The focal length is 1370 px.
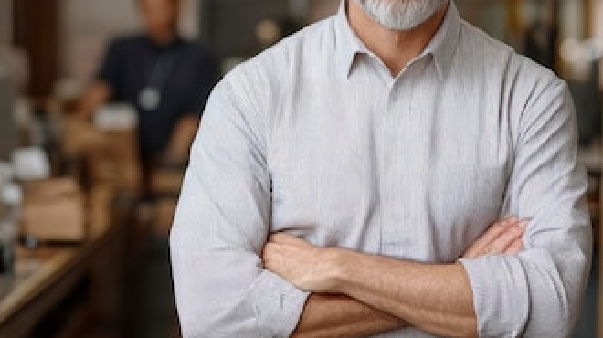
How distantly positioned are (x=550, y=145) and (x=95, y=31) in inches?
267

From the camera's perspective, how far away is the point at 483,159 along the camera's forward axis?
87.9 inches

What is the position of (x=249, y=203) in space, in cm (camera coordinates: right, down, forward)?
(-8, 6, 220)

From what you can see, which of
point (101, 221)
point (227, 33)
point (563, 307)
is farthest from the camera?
point (227, 33)

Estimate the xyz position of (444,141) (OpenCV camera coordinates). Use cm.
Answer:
(23, -4, 223)

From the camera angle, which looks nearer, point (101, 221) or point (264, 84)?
point (264, 84)

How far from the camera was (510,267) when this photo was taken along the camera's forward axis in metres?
2.12

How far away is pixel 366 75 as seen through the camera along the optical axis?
2.26 m

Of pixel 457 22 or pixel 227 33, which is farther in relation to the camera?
pixel 227 33

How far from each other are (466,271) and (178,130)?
5.02m

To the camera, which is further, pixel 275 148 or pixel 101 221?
pixel 101 221

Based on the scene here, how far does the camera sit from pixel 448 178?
222 cm

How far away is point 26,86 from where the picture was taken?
24.9ft

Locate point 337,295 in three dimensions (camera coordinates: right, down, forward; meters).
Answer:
(0.05, 0.19, 2.13)

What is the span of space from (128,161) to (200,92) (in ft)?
2.96

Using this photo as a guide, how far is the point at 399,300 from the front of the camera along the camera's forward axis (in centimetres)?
211

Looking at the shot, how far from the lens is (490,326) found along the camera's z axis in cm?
210

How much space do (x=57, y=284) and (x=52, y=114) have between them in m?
2.55

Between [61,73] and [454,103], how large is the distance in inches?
264

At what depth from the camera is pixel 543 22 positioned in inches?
275

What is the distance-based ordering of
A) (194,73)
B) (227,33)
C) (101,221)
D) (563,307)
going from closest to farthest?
(563,307) → (101,221) → (194,73) → (227,33)

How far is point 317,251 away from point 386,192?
0.50ft

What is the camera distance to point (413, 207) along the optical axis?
2218 mm
